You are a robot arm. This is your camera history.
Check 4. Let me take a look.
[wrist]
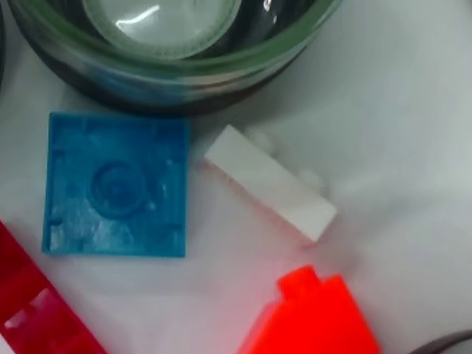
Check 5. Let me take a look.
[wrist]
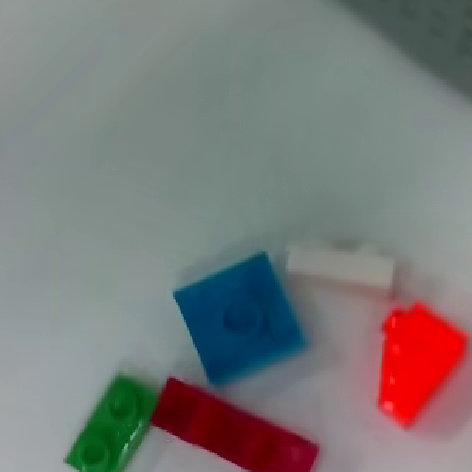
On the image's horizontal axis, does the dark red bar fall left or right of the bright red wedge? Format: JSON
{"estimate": "left"}
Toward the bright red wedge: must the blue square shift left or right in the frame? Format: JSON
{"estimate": "right"}
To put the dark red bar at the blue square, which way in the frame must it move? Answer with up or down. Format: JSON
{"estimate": "up"}
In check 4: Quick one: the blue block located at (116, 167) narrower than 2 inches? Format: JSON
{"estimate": true}
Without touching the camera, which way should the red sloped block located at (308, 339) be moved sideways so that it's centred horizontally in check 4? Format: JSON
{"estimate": "left"}
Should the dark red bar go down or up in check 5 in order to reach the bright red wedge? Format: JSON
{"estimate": "up"}
